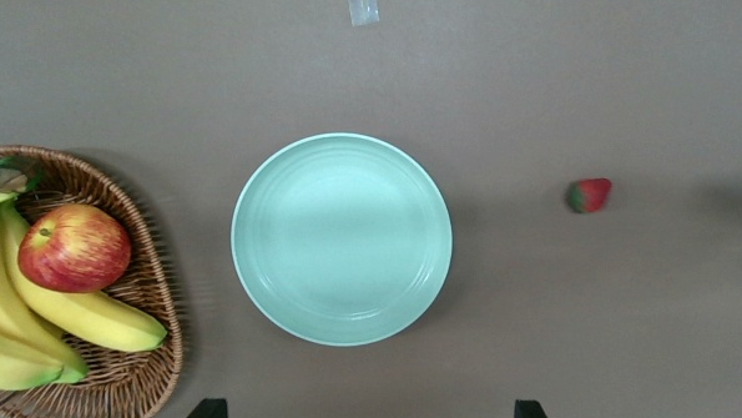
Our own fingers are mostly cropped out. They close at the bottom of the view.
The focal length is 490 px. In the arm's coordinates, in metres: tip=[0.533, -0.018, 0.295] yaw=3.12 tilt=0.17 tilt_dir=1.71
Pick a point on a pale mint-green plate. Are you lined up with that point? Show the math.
Pale mint-green plate: at (342, 233)
Spot straight below the gripper: (382, 214)
Error right in the image ~ -0.039 m
Error up in the image ~ -0.018 m
Image right, in the arm's axes = (cos(yaw), sin(yaw)) = (cos(3.12), sin(3.12)) = (-1.000, 0.022)
Image up, in the arm's axes = (-sin(yaw), cos(yaw)) = (-0.022, -1.000)
Move = error right * image right + error up * image up = -0.039 * (-1.000, 0.022) + (-0.018) * (-0.022, -1.000) = (0.039, 0.017) m
Target = tip + move = (0.533, -0.018) + (0.039, 0.017) = (0.572, -0.001) m
Distance to move = sqrt(0.039**2 + 0.017**2) = 0.043 m
Lined up (within 0.02 m)? 0.043 >= 0.02, so no
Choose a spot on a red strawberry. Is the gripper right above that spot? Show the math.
Red strawberry: at (586, 197)
Spot straight below the gripper: (382, 214)
Error right in the image ~ 0.192 m
Error up in the image ~ 0.011 m
Image right, in the arm's axes = (cos(yaw), sin(yaw)) = (cos(3.12), sin(3.12)) = (-1.000, 0.022)
Image up, in the arm's axes = (-sin(yaw), cos(yaw)) = (-0.022, -1.000)
Move = error right * image right + error up * image up = 0.192 * (-1.000, 0.022) + 0.011 * (-0.022, -1.000) = (-0.192, -0.007) m
Target = tip + move = (0.533, -0.018) + (-0.192, -0.007) = (0.341, -0.025) m
Distance to move = sqrt((-0.192)**2 + (-0.007)**2) = 0.192 m
Lined up (within 0.02 m)? 0.192 >= 0.02, so no
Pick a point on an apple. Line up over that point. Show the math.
Apple: at (76, 247)
Spot straight below the gripper: (382, 214)
Error right in the image ~ -0.240 m
Error up in the image ~ -0.005 m
Image right, in the arm's axes = (cos(yaw), sin(yaw)) = (cos(3.12), sin(3.12)) = (-1.000, 0.022)
Image up, in the arm's axes = (-sin(yaw), cos(yaw)) = (-0.022, -1.000)
Move = error right * image right + error up * image up = -0.240 * (-1.000, 0.022) + (-0.005) * (-0.022, -1.000) = (0.240, 0.000) m
Target = tip + move = (0.533, -0.018) + (0.240, 0.000) = (0.773, -0.018) m
Distance to move = sqrt(0.240**2 + 0.000**2) = 0.240 m
Lined up to begin with (within 0.02 m)? 0.240 >= 0.02, so no
